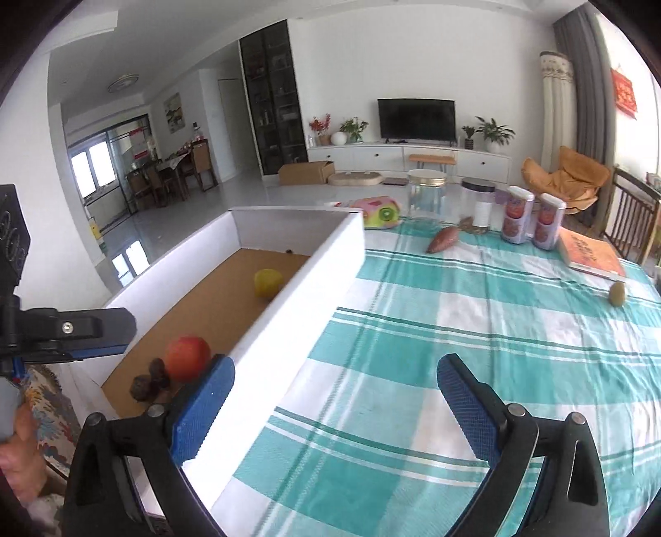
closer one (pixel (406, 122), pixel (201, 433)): pixel (201, 433)
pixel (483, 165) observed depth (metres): 2.1
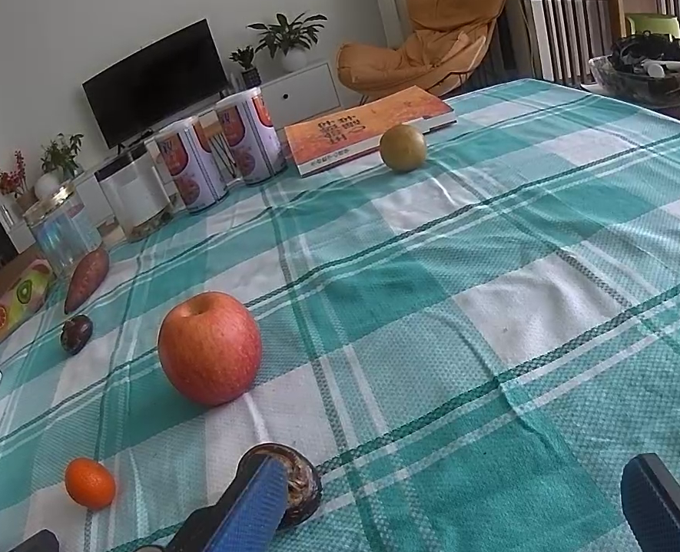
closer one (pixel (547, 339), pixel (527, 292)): pixel (547, 339)
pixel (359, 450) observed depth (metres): 0.2
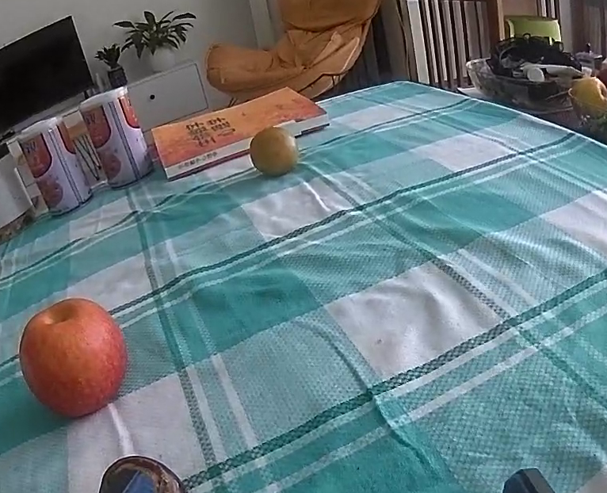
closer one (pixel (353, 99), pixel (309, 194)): pixel (309, 194)
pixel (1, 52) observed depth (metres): 2.3
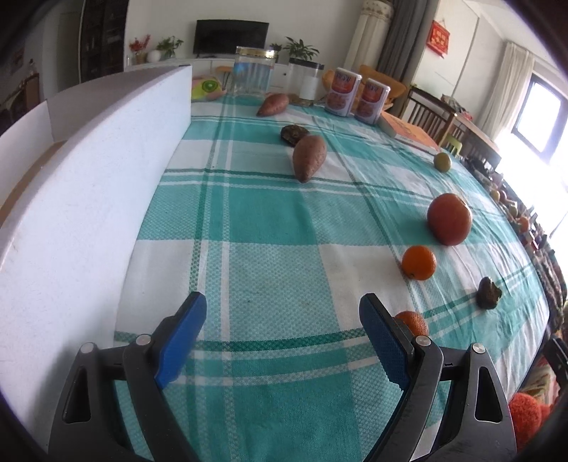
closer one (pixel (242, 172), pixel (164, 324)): pixel (164, 324)
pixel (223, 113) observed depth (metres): 0.3
